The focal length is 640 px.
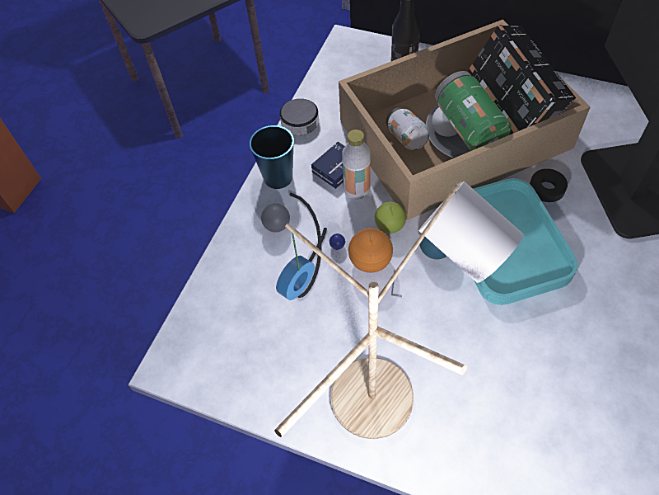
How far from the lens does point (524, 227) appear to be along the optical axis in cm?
123.5

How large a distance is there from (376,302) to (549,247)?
1.874ft

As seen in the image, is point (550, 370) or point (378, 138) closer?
point (550, 370)

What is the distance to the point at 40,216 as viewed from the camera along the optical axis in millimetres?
2191

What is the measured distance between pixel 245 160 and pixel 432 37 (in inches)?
33.95

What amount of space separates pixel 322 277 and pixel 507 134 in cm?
45.1

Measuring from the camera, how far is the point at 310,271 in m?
0.903

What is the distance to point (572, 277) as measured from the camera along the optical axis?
1.158m

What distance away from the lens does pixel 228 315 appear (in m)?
1.168

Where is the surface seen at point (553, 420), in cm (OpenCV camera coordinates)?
(36.5, 28.0, 103.4)

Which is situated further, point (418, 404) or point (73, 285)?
point (73, 285)

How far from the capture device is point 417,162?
133.6 centimetres

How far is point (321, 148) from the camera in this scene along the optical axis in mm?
1376

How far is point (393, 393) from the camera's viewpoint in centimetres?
105.8

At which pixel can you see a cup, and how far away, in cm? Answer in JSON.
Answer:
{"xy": [273, 147], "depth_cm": 130.9}

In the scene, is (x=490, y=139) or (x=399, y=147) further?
(x=399, y=147)

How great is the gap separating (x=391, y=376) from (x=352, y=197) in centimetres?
39.3

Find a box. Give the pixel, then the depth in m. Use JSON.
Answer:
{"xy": [330, 166], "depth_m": 1.311}

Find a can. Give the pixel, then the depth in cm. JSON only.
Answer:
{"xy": [299, 116], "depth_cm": 138.1}

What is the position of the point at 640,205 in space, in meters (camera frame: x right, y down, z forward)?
(0.606, -0.081, 1.240)
